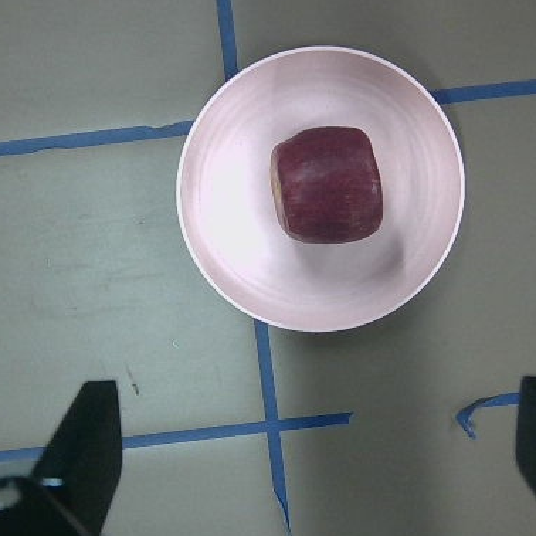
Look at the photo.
The vertical direction in the image that takes the gripper away from the apple is down.
The apple is, relative to the gripper in this image, on the right.
Sliding the apple over to the plate at [294, 285] would move it in the image in this vertical direction: down.
